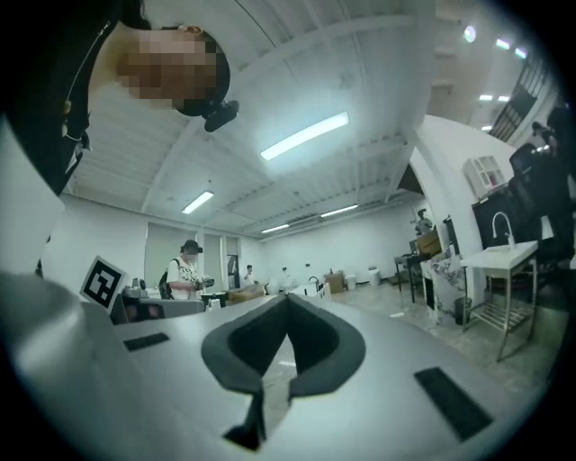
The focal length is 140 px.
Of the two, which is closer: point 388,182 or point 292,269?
point 388,182

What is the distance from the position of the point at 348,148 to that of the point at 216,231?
4.525 metres

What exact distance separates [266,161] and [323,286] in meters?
2.662

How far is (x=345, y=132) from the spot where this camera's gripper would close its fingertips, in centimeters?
242.3

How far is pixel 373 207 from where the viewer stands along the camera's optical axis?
4.159m

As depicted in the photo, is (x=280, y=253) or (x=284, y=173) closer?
(x=284, y=173)

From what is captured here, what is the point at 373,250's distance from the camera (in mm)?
4065

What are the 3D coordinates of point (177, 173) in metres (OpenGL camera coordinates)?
(-1.892, 0.950, -1.897)

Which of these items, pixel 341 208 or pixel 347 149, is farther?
pixel 341 208

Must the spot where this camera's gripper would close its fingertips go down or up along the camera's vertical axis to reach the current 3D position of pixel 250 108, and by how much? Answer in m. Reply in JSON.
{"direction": "up", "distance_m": 1.444}

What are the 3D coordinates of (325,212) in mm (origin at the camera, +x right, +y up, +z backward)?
(1313, 523, -4409)

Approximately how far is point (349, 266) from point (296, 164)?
12.456 feet

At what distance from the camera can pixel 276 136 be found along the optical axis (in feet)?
5.624

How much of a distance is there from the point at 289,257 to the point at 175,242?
4.008m

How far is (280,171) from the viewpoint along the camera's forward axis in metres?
2.496

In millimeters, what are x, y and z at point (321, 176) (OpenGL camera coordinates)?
(777, 1127, -2792)

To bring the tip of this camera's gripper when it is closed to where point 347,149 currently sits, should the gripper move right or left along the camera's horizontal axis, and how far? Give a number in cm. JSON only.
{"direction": "right", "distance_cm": 111.0}

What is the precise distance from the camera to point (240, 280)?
15.716 ft

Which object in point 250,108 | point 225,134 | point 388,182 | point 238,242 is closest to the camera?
point 250,108

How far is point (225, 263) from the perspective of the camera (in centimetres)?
449.1

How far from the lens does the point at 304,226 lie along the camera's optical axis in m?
5.009

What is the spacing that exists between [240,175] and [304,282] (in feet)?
14.028

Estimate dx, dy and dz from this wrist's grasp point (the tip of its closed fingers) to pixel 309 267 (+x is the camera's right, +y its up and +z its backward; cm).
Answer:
(87.6, -146.7, -484.1)

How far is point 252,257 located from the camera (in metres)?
5.340

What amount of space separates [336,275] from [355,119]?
13.454ft

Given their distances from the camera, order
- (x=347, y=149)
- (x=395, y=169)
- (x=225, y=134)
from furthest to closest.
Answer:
(x=395, y=169) → (x=347, y=149) → (x=225, y=134)

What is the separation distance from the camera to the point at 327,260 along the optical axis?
471.9cm
